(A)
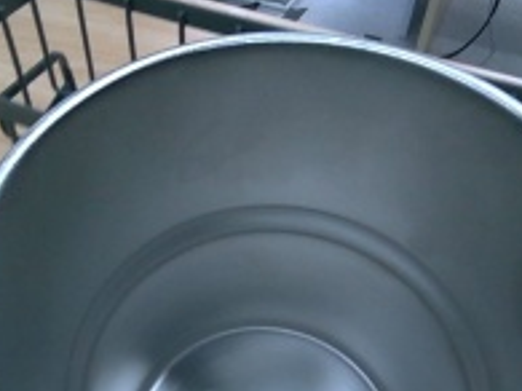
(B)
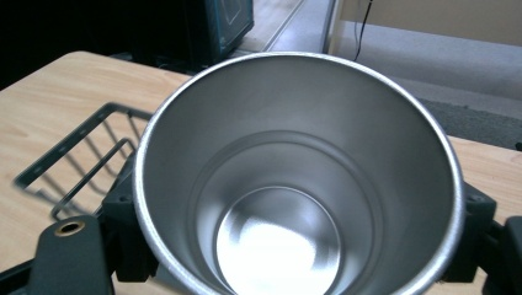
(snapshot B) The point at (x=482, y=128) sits 50.3 in from the camera.
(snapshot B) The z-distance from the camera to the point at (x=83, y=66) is 18.1 in.
